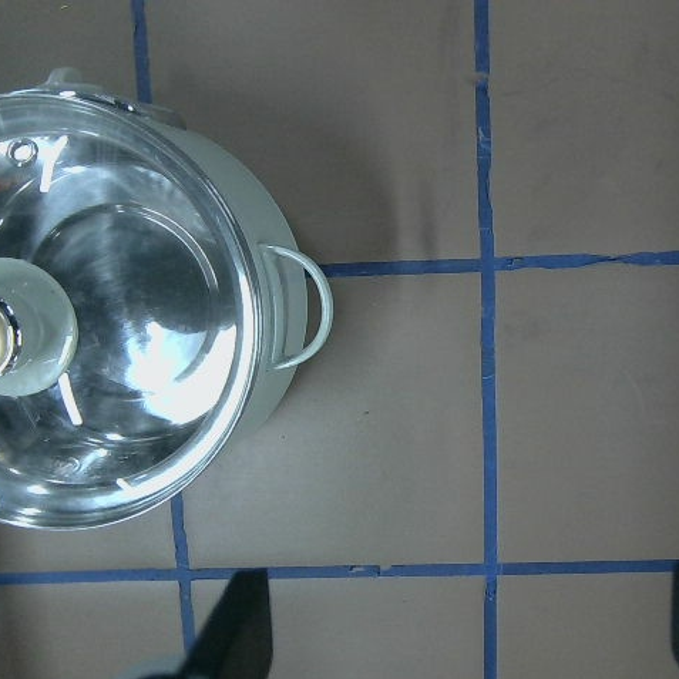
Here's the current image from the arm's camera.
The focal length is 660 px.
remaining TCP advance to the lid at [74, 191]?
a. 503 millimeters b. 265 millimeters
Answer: b
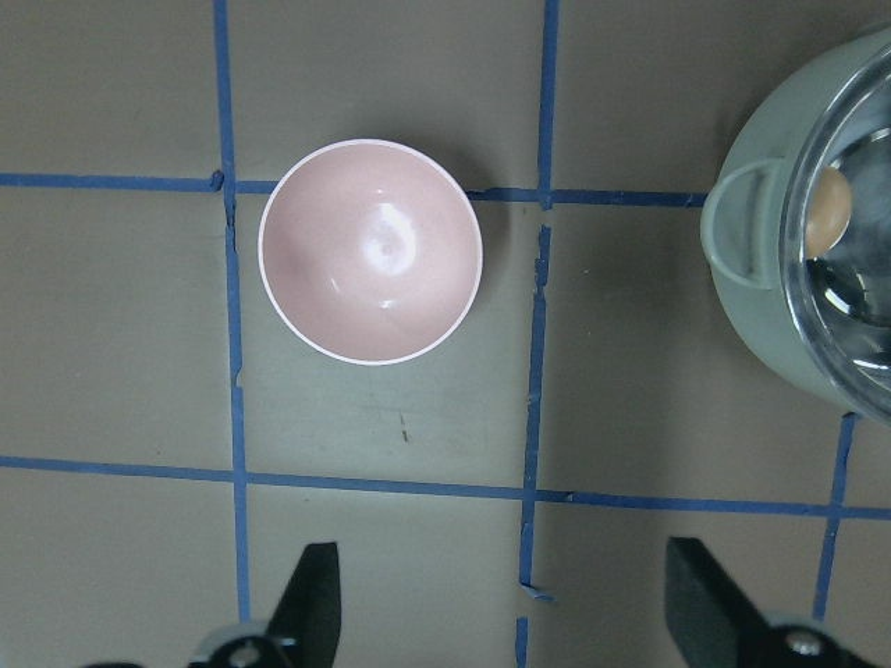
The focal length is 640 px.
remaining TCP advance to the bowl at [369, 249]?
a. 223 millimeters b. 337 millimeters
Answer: b
